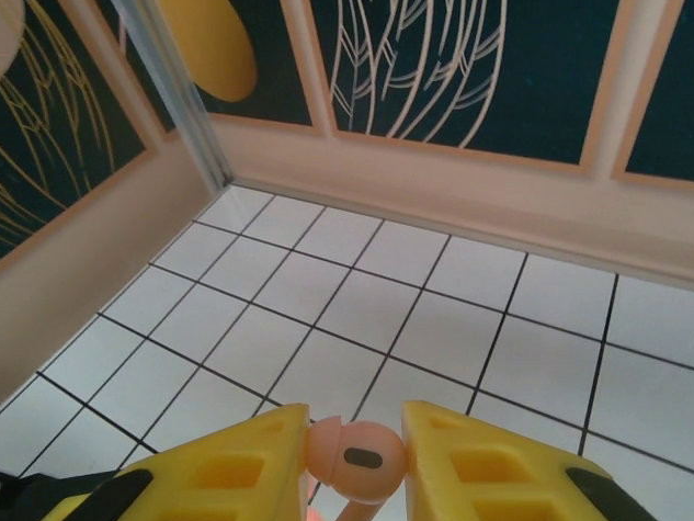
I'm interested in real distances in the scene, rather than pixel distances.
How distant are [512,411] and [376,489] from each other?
1.227 ft

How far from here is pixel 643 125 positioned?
1.331ft

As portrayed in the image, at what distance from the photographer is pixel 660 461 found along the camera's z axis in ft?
1.183

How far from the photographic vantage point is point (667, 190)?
434 mm

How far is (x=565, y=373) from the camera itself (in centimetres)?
42.7

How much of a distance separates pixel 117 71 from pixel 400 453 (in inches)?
27.54

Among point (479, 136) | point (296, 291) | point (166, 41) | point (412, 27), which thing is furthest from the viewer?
point (166, 41)

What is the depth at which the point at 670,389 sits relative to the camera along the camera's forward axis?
39.7 centimetres

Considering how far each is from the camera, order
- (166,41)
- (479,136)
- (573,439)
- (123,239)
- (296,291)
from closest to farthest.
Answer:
(573,439) < (479,136) < (296,291) < (166,41) < (123,239)

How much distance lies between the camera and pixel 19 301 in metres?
0.572

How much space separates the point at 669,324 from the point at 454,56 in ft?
1.164

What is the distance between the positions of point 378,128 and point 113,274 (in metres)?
0.455

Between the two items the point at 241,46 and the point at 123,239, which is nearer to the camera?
the point at 241,46

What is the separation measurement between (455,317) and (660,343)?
0.664 ft

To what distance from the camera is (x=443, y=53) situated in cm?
45.4

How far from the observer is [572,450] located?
378 mm

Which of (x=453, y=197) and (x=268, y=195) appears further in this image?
(x=268, y=195)

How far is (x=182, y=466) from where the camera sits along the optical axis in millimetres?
65

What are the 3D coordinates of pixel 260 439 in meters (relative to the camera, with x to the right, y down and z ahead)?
(-0.015, 0.031, 0.073)

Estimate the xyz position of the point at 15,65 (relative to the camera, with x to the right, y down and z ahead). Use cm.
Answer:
(-39.5, -23.2, 51.5)

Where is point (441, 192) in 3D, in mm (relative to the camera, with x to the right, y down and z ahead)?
(128, -92, 588)

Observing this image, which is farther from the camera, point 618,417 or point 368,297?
point 368,297

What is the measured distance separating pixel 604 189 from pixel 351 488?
1.604ft
